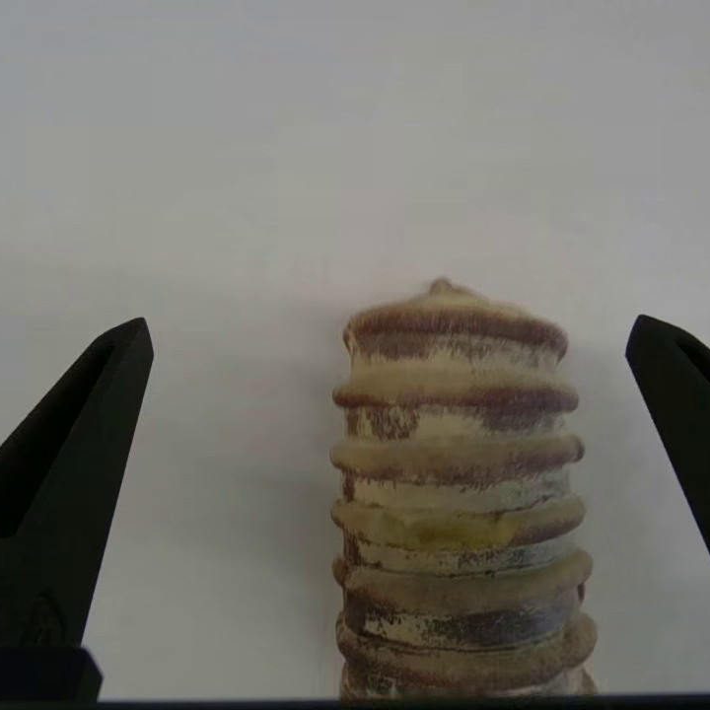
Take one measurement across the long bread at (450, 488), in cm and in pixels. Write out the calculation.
Physical size ≈ 5.8 cm
Opposite edges: (339, 492), (569, 484)
Size in the image = √((569 − 339)² + (492 − 484)²) = 230 px
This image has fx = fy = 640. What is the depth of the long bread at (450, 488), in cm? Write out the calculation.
Depth = focal length × physical size ÷ size in the image = 640 × 5.8 ÷ 230 = 16.1 cm
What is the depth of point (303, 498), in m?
0.204
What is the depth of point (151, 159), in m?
0.207
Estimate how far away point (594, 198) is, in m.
0.184
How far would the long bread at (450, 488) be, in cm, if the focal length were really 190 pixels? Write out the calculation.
Depth = focal length × physical size ÷ size in the image = 190 × 5.8 ÷ 230 = 4.8 cm
